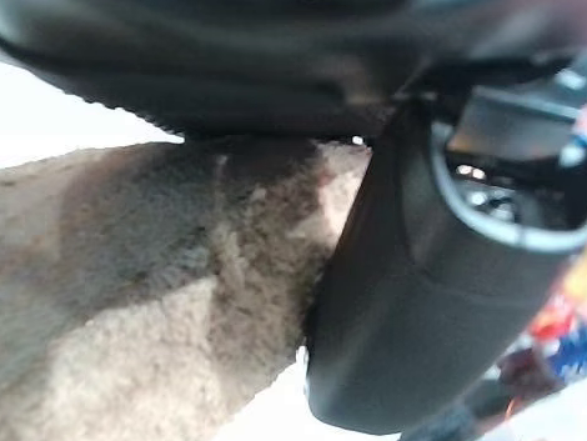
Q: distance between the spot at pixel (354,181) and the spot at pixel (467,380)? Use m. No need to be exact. 0.05 metres.
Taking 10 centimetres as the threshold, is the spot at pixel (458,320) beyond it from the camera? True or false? False.
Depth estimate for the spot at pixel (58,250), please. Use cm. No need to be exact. 8 centimetres.
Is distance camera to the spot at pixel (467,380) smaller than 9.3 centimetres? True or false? True.
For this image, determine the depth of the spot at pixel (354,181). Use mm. 93 millimetres.
